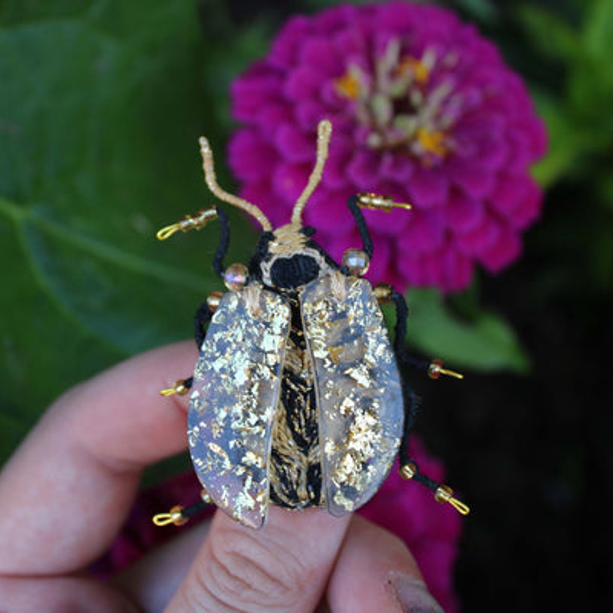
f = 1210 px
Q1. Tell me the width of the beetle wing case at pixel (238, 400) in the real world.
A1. 0.4 inches.

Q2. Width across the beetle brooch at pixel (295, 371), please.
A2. 1.5 inches.

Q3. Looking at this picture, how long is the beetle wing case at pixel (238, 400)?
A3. 1.2 inches.

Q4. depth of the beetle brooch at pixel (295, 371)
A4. 6.3 inches.

